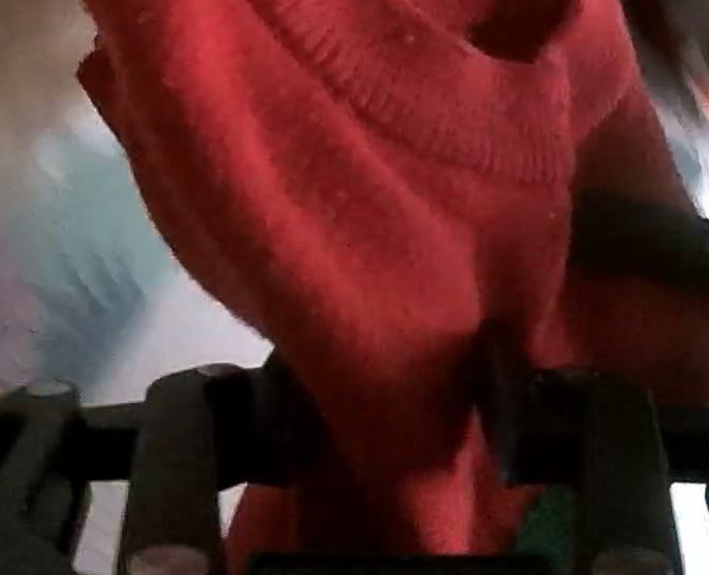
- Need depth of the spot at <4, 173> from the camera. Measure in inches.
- 10.7 inches
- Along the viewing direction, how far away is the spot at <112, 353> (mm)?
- 278 millimetres
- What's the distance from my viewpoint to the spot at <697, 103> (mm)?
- 1189 millimetres
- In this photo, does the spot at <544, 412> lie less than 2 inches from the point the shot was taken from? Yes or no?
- no
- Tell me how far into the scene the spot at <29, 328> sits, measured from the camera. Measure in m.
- 0.257 metres
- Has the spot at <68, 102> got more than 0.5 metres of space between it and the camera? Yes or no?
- no
